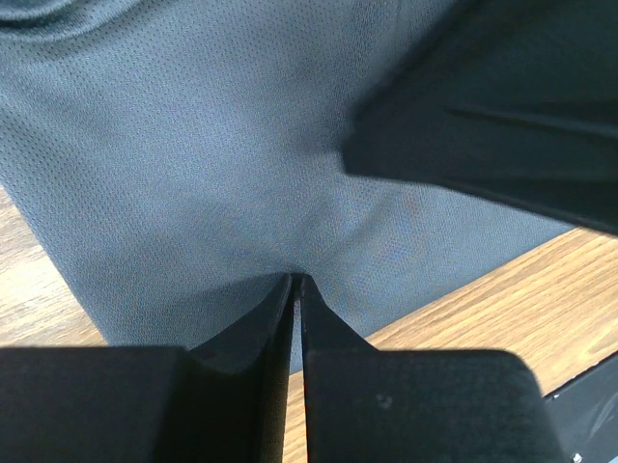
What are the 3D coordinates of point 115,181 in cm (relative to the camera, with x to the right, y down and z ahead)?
(-6.0, -1.7, 11.4)

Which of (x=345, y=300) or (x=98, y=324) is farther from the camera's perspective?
(x=345, y=300)

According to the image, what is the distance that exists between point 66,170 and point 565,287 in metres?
0.256

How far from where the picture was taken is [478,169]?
0.089 meters

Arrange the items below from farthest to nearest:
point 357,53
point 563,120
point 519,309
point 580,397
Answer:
point 580,397 > point 519,309 > point 357,53 > point 563,120

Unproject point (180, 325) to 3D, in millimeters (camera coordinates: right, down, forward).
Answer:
(-49, 33, 140)

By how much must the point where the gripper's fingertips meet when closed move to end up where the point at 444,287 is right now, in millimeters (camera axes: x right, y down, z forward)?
(71, 6, 34)

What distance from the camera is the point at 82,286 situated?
122 mm

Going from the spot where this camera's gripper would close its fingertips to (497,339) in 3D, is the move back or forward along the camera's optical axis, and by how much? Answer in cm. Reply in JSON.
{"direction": "forward", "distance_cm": 6.8}

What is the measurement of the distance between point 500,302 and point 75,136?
209mm

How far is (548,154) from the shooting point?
0.079m

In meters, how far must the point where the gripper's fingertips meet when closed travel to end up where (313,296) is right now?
0.032

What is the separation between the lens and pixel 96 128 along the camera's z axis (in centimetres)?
10.7

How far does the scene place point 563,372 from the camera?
25.7 centimetres

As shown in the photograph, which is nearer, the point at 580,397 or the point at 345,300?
the point at 345,300

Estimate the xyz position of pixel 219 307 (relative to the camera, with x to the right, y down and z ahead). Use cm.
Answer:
(-3.5, 2.7, 14.3)

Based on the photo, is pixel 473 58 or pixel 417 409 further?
pixel 473 58

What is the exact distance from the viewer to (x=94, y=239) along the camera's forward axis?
0.386 feet

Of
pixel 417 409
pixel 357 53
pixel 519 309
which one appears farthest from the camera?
pixel 519 309

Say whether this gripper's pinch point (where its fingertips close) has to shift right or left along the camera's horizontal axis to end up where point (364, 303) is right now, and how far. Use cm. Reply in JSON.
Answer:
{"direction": "right", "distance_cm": 3.0}

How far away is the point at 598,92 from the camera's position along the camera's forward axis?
6.8 cm

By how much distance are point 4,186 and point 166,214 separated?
0.141 feet

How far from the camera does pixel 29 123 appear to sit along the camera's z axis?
0.100 m

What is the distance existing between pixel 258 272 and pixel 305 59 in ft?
0.251

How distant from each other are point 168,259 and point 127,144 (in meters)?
0.040

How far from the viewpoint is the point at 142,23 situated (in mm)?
101
